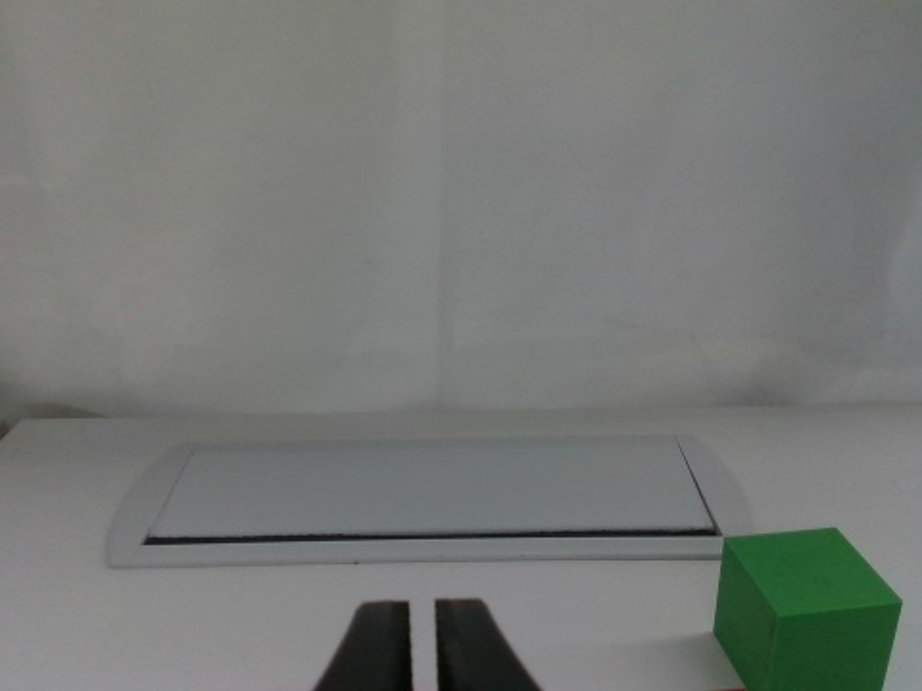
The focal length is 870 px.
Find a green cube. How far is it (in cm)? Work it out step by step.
Position in the image: (807, 605)
Edge pixels: (717, 609), (899, 609)
Size in the image = 899 − 717 = 182 px
True size ≈ 6.8 cm
Distance = focal length × true size / size in the image = 870 × 6.8 / 182 = 32.5 cm
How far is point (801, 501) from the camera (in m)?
0.45
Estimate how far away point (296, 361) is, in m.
0.55
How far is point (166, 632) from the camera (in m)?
0.37
